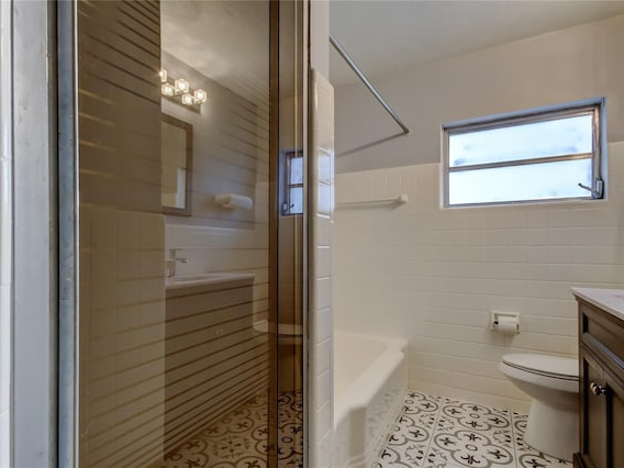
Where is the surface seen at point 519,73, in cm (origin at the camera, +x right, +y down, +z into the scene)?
(136, -106, 222)

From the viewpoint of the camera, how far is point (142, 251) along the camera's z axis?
29.7 inches

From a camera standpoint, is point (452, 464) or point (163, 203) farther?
point (452, 464)

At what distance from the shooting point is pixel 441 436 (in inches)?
74.2

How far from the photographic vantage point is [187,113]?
2.71 feet

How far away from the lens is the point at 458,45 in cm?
228

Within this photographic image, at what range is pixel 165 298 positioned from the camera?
31.9 inches

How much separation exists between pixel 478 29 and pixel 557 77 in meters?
0.58

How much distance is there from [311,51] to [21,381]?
1.08m

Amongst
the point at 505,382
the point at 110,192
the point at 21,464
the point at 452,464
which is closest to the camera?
the point at 21,464

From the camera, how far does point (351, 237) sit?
269cm

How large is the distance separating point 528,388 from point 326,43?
1879mm

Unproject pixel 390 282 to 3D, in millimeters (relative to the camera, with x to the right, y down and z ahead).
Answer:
(591, 368, 2541)

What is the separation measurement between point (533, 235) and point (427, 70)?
1367 millimetres

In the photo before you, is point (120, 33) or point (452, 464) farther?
point (452, 464)

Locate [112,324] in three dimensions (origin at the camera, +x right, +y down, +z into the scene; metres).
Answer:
(-0.41, 0.19, 0.69)

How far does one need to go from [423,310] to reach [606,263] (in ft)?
3.57

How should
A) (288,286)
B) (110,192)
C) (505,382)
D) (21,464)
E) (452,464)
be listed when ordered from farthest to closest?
(505,382), (452,464), (288,286), (110,192), (21,464)

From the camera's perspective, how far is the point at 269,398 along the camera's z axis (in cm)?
102

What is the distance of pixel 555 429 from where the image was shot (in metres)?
1.69

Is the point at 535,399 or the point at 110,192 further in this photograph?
the point at 535,399

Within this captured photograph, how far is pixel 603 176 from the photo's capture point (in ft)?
6.63

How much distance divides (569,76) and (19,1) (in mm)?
2646
